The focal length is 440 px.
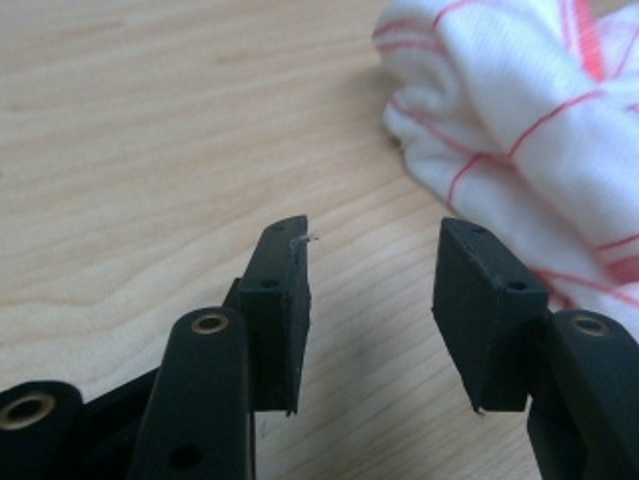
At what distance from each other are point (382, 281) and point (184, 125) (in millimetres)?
107

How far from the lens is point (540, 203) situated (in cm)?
13.8

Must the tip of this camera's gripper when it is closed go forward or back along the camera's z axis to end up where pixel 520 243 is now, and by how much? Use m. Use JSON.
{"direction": "forward", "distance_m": 0.029}

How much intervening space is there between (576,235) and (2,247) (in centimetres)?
18.8

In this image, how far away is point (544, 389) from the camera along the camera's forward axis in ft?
0.228

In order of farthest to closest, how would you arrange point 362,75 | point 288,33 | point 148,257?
point 288,33
point 362,75
point 148,257

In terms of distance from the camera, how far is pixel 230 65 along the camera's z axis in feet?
0.678

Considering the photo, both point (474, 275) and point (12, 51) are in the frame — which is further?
point (12, 51)

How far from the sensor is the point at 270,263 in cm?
8.4

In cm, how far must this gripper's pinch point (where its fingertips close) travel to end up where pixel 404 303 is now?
2.9

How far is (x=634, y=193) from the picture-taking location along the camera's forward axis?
0.110 metres

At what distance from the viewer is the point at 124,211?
158mm

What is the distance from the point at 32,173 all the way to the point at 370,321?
140mm

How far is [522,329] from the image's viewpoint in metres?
0.073

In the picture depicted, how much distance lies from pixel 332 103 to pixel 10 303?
5.52 inches

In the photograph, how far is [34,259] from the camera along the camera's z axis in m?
0.147

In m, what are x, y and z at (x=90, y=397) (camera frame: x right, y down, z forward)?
(-0.063, 0.044, 0.122)

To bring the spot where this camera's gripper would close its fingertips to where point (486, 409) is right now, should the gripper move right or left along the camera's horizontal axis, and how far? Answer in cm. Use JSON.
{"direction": "right", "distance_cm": 1.7}

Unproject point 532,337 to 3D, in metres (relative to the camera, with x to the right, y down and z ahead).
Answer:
(0.036, 0.017, 0.073)

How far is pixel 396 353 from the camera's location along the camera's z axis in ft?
0.417

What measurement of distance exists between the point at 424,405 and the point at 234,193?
98mm

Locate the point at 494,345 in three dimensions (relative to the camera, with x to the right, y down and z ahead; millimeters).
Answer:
(31, 18, 74)

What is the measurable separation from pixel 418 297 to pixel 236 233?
65 millimetres

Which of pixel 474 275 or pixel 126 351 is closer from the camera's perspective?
pixel 474 275

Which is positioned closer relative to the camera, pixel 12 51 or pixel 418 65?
pixel 418 65

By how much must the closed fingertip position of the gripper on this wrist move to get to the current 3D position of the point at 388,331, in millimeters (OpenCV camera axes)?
(8, 20, 18)

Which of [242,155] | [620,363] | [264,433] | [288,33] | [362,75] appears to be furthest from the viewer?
[288,33]
